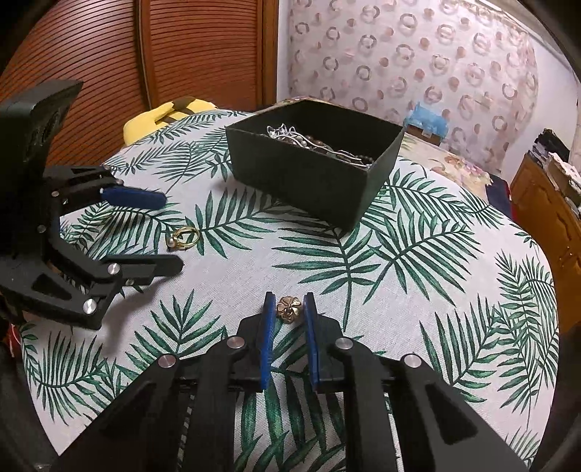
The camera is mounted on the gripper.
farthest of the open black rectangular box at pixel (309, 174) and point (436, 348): the open black rectangular box at pixel (309, 174)
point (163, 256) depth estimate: 5 in
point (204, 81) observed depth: 31 in
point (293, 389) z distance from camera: 4 in
